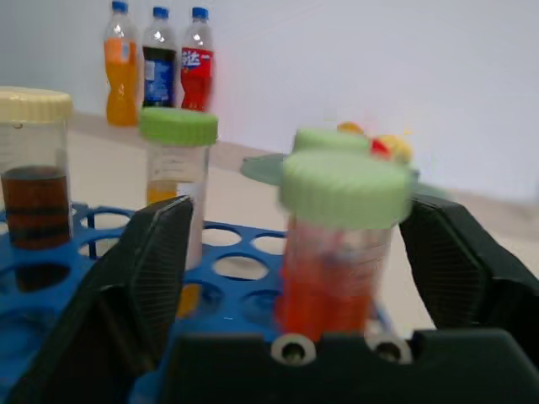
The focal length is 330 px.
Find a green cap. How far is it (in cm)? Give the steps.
Pixel: (163, 125)
Edge pixels: (139, 123), (216, 130)
Apparent size = sqrt((216 - 139)**2 + (130 - 123)**2) = 77 px
Actual size ~ 3.4 cm
Distance from the camera = focal length * actual size / apparent size = 330 * 3.4 / 77 = 14.6 cm
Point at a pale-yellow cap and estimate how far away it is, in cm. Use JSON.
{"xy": [25, 105], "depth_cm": 13.6}
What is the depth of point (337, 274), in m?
0.094
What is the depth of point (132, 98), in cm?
71.7
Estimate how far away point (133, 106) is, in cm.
72.3
